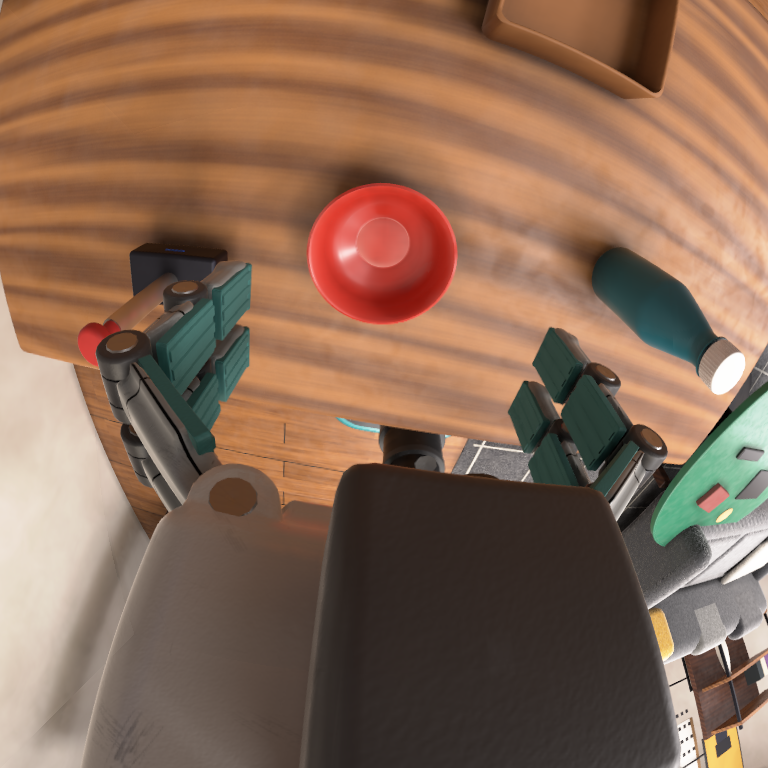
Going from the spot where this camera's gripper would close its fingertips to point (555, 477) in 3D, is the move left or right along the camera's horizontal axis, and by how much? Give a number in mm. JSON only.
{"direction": "right", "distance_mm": 57}

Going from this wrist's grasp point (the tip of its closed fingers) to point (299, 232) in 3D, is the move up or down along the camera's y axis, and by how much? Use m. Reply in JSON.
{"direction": "up", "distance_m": 0.113}

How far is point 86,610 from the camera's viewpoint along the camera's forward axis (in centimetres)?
135.2

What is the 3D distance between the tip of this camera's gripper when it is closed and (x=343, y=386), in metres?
0.245

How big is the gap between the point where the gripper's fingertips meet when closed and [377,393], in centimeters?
24.6

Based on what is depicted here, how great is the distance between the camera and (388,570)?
2.5 cm

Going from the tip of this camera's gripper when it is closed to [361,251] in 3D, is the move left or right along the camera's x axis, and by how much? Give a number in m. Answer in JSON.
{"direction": "left", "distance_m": 0.023}

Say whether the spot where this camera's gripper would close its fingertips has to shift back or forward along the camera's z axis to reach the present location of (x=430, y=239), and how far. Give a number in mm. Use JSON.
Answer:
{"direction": "forward", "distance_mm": 130}

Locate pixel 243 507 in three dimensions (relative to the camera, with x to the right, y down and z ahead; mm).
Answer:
(-21, 18, 50)

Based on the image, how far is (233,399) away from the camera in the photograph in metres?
1.403

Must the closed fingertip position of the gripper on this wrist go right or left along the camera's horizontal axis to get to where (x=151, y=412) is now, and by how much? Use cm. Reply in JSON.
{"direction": "left", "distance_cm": 5.2}

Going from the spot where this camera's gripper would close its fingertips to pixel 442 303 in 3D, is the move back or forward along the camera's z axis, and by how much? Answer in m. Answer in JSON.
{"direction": "forward", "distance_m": 0.181}

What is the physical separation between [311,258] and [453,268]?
0.104 meters

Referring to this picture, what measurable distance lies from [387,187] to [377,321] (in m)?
0.104

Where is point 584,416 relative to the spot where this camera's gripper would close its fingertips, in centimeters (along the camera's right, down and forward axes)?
(6.2, 2.7, -4.0)

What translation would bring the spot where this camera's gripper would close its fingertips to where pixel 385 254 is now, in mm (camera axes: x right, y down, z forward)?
(-3, -92, 148)

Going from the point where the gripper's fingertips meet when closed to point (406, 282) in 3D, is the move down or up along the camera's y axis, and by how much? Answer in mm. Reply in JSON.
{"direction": "up", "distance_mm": 69}

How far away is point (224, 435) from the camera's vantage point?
152.7 centimetres

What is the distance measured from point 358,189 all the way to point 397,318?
104 mm

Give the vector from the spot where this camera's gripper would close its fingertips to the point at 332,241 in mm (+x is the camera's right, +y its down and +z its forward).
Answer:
(-46, -98, 131)
